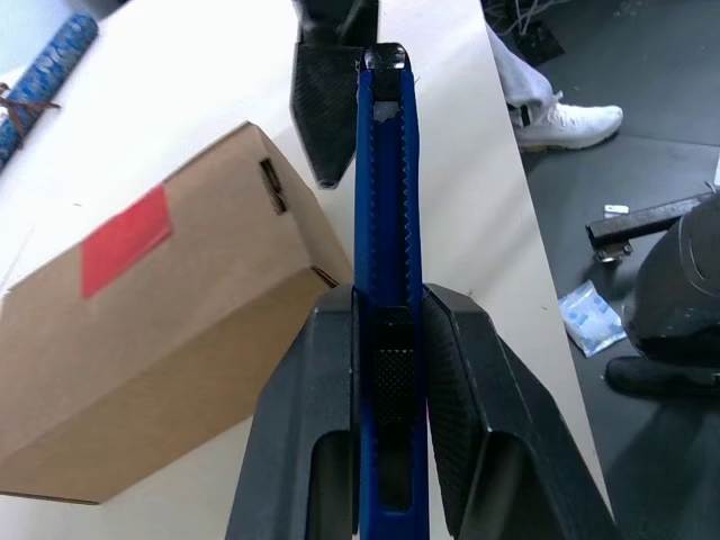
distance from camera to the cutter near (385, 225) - 3.9 inches
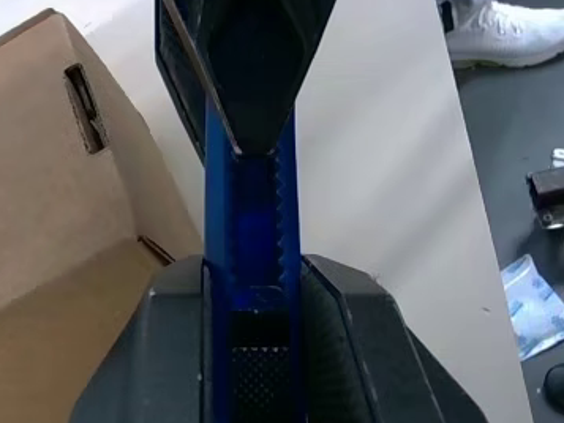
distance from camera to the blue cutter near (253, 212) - 3.7 inches
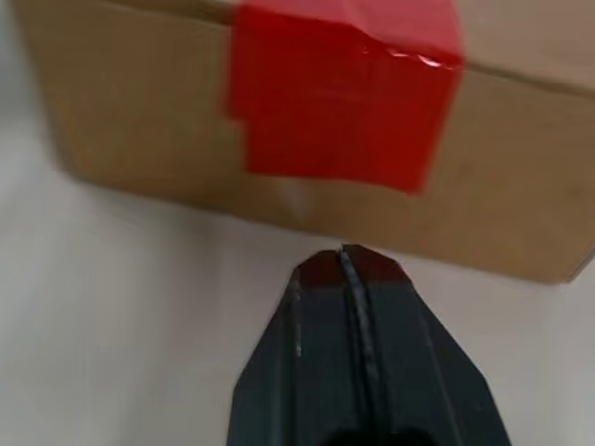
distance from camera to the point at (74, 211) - 5.6 inches
